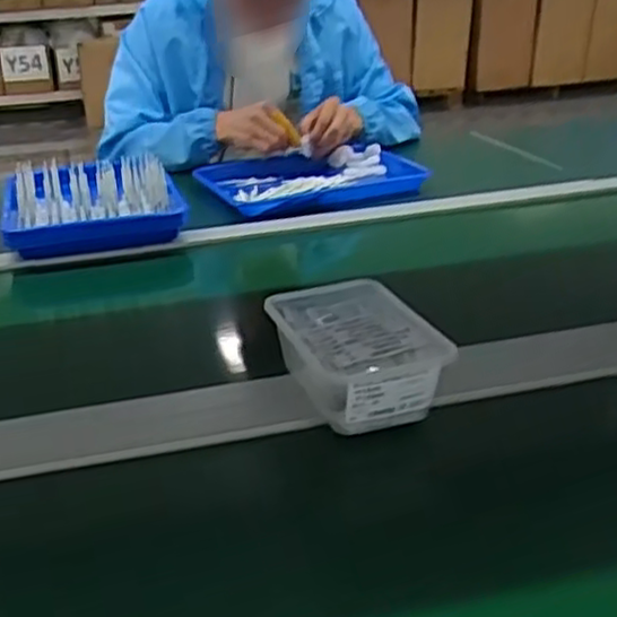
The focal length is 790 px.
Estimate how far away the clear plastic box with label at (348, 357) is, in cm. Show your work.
Endpoints: (282, 354), (458, 354)
True size ≈ 15.7 cm
Apparent size = 458 - 282 = 176 px
Distance from the camera = focal length · true size / apparent size = 790 · 15.7 / 176 = 70.5 cm
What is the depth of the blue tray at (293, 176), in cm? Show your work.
Endpoints: (212, 195), (425, 167)
True size ≈ 35.6 cm
Apparent size = √((425 - 212)² + (195 - 167)²) = 215 px
Distance from the camera = focal length · true size / apparent size = 790 · 35.6 / 215 = 130.8 cm
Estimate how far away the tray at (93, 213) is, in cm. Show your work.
Endpoints: (0, 226), (187, 204)
True size ≈ 27.2 cm
Apparent size = √((187 - 0)² + (226 - 204)²) = 188 px
Distance from the camera = focal length · true size / apparent size = 790 · 27.2 / 188 = 114.3 cm
